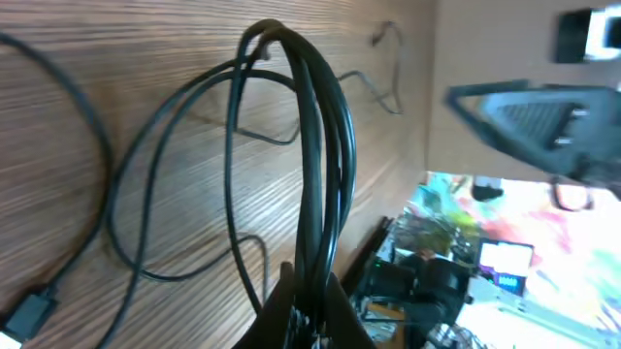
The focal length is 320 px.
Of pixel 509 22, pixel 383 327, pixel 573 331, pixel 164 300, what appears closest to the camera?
pixel 164 300

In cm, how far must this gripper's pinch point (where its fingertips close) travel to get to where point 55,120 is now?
14.3

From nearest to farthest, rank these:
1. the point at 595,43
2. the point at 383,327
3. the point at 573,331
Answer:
the point at 595,43
the point at 573,331
the point at 383,327

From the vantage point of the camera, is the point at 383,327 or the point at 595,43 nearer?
the point at 595,43

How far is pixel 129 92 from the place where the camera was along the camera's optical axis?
0.17 metres

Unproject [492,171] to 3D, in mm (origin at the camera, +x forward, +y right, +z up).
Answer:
(873, 505, 13)

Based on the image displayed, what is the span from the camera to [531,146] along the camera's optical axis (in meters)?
0.24

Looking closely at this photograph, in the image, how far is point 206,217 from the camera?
235mm

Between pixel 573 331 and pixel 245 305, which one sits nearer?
pixel 245 305

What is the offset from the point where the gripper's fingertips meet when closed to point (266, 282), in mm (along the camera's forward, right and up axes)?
(218, -44, -73)

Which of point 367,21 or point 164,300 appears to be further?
point 367,21

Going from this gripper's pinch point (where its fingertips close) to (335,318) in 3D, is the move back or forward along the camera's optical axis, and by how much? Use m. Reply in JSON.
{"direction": "back", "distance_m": 0.031}

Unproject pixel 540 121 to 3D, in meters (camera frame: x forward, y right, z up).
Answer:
(0.239, 0.176, 0.042)

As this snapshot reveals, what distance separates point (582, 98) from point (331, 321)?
0.880ft

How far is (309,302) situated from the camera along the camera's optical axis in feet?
0.26

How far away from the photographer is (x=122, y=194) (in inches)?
7.02

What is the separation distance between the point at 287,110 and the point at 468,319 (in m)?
0.38

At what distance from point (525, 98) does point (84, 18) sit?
0.28 metres

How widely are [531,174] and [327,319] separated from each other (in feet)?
3.15

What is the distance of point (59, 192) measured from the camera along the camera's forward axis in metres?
0.15

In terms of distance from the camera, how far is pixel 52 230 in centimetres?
15.2

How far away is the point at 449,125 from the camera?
2.892 feet

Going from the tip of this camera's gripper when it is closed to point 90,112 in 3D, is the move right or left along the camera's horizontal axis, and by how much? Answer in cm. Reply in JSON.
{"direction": "left", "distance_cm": 11.1}

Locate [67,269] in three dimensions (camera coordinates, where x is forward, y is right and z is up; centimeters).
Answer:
(15.9, -12.5, -4.8)

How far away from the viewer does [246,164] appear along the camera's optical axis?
10.42 inches

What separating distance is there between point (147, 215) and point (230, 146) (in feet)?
0.26

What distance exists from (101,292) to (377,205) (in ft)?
1.59
